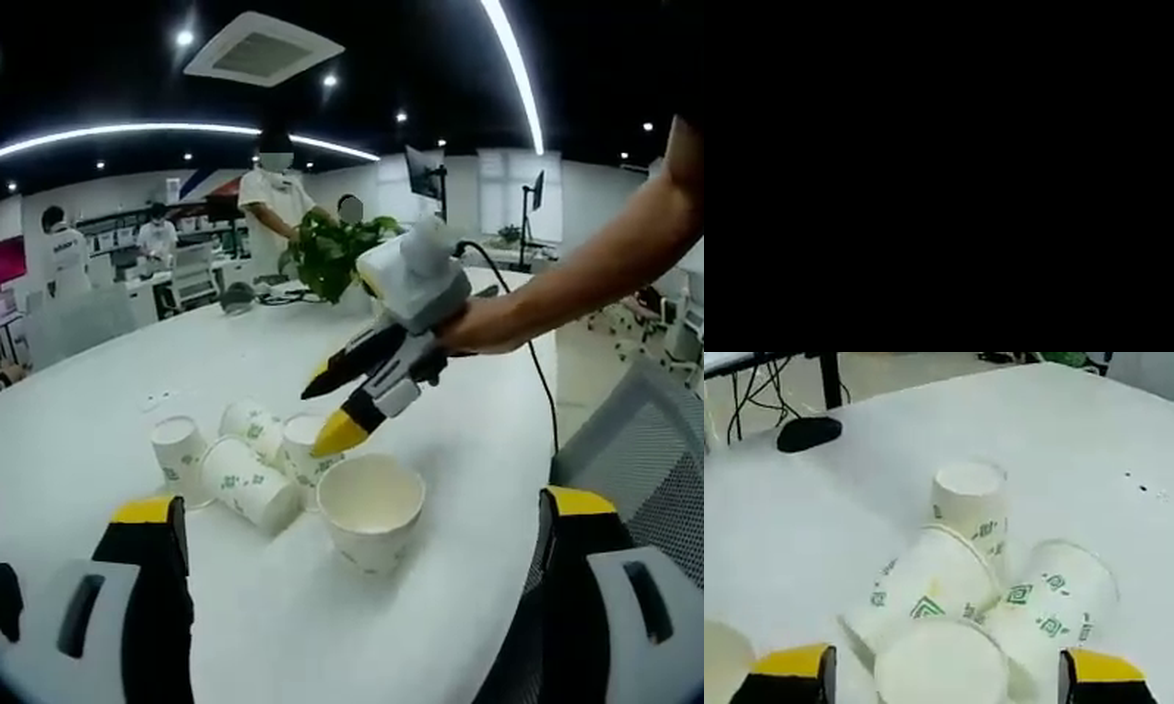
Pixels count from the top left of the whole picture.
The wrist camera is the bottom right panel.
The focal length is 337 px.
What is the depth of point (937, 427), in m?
0.531
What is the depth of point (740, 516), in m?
0.326
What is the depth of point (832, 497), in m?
0.361
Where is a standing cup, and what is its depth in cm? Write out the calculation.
Position in the image: (972, 502)
Edges: (936, 519), (1007, 519)
Size in pixels = 1007 - 936 = 71 px
Physical size ≈ 5.1 cm
Distance from the camera = focal length * physical size / size in pixels = 337 * 5.1 / 71 = 24.2 cm
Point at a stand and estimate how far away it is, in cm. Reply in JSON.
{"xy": [830, 376], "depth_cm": 62.6}
